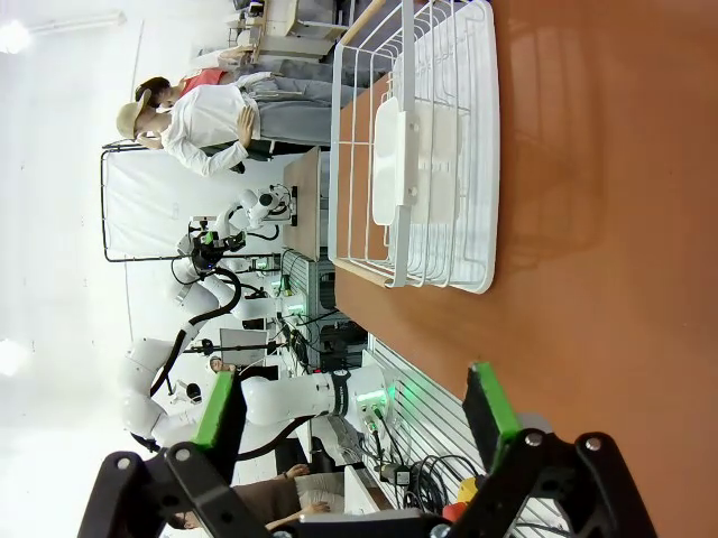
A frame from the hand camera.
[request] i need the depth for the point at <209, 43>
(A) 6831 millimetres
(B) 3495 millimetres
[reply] B
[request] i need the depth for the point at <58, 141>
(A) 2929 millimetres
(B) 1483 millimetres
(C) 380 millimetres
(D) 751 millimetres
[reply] A
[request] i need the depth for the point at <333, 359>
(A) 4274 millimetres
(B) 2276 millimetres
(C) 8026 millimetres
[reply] B
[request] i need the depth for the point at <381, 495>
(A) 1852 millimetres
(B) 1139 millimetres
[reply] B
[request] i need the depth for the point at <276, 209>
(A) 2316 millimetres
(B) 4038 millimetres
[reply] A
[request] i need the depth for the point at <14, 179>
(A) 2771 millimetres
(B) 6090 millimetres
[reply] A
